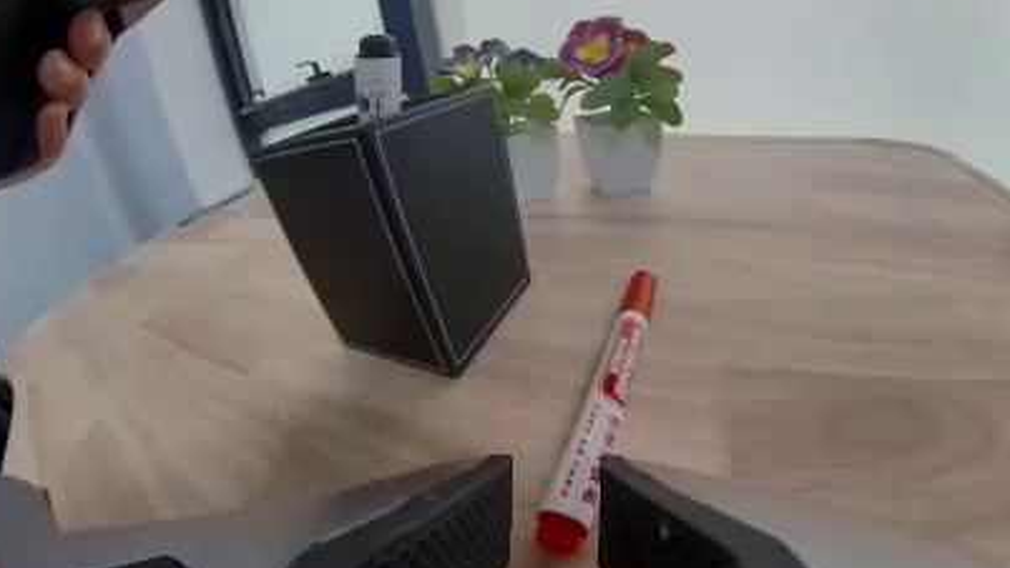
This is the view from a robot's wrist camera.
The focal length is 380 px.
**Question:** What's the minimum gripper opening that fits around the pen holder at 398,214?
**Answer:** roughly 0.113 metres

**Question:** Which one is closer up, the marker at 566,518 or the pen holder at 398,214?
**Answer:** the marker

**Question:** Report the point-to-point distance between the pen holder at 398,214 and the marker at 566,518.
**Answer:** roughly 0.113 metres

